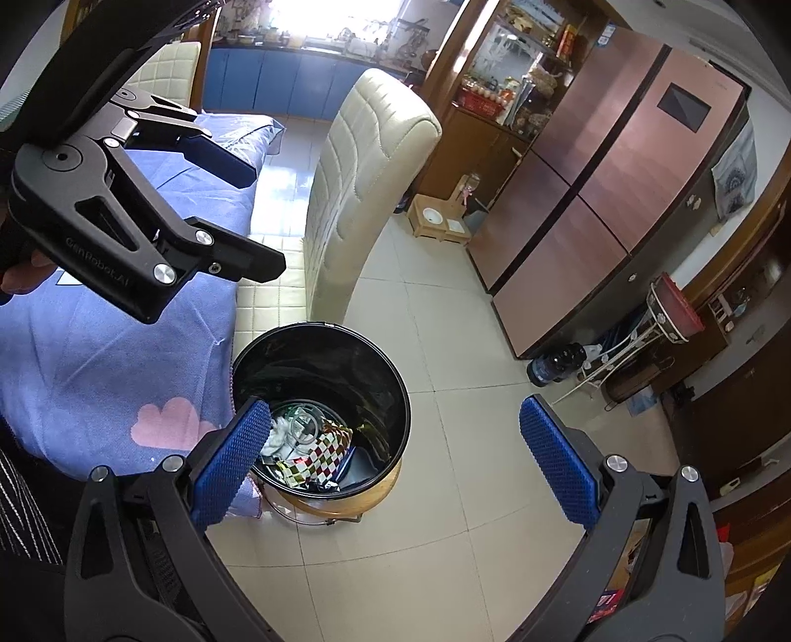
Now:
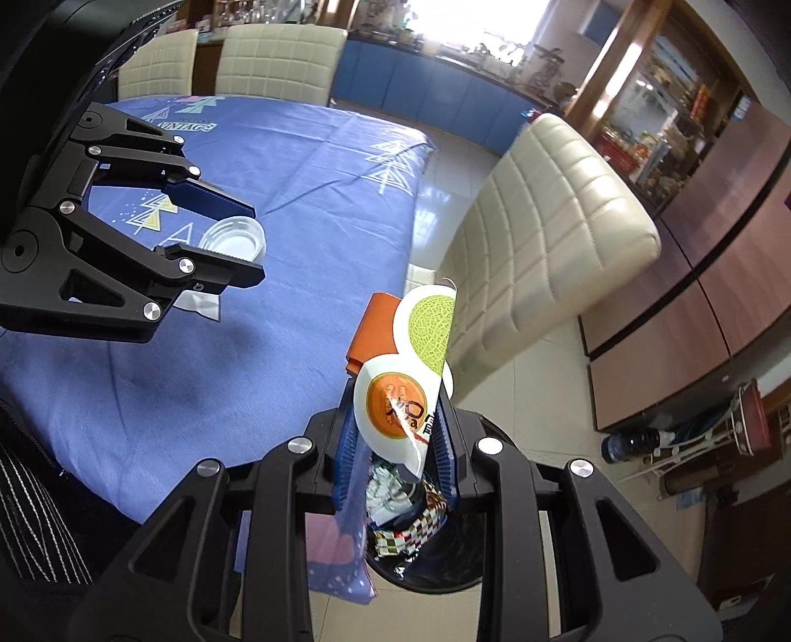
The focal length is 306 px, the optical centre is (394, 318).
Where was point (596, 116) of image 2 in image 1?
[455, 72]
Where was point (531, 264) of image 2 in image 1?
[348, 185]
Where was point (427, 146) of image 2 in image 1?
[274, 127]
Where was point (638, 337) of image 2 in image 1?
[531, 262]
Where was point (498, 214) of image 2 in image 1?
[333, 164]
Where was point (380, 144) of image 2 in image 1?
[228, 133]
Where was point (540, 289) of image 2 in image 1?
[349, 197]
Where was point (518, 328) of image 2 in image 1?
[343, 237]
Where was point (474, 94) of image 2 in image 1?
[341, 77]
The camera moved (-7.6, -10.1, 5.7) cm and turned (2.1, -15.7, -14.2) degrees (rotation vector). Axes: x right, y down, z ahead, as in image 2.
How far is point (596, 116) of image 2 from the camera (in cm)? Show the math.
Same point in image 1: (455, 72)
Lens distortion: too large to triangulate
Depth ≈ 111.9 cm
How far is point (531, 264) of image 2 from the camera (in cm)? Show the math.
Same point in image 1: (348, 185)
Lens distortion: too large to triangulate
Depth ≈ 33.6 cm
